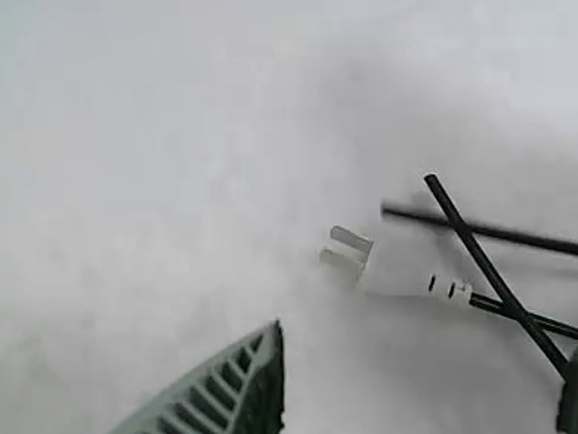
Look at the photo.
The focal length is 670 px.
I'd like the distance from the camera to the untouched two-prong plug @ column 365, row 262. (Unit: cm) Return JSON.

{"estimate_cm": 24.6}

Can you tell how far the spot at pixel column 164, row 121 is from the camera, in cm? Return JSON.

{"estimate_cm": 27.9}

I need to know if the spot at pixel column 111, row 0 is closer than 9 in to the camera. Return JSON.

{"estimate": false}

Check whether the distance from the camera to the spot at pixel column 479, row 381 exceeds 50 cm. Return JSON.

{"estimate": false}

